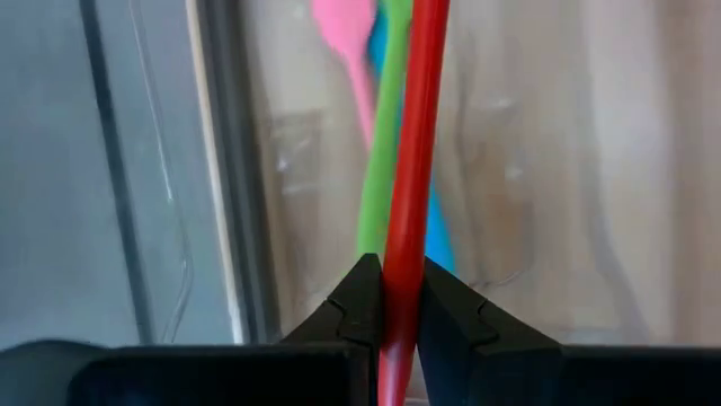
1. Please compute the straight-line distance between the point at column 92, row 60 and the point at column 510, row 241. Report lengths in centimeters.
32.6 cm
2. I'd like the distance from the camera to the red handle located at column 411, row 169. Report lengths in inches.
3.2 in
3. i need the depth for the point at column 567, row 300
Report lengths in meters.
0.204 m
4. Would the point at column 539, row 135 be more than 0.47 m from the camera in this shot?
No
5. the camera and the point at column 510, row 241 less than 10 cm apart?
No
